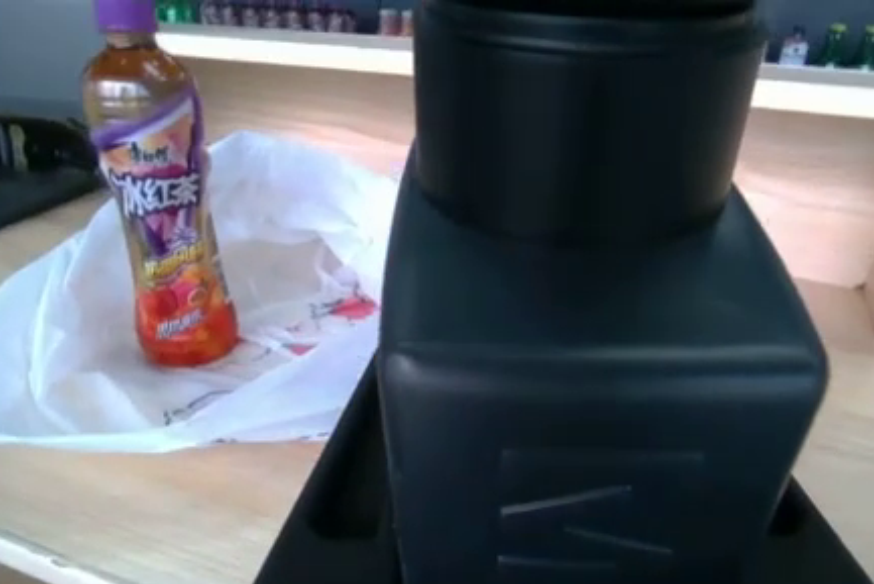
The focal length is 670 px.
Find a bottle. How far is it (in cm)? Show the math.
Location: (138, 83)
Opposite edges: (112, 191), (206, 169)
Span in the image = √((206 − 112)² + (191 − 169)²) = 97 px
Actual span ≈ 5.4 cm
Distance from the camera = focal length × actual span ÷ span in the image = 670 × 5.4 ÷ 97 = 37.3 cm
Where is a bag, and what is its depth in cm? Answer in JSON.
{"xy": [39, 374], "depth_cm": 35.3}
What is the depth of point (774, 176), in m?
0.58
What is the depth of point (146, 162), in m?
0.38
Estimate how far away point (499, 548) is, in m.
0.07
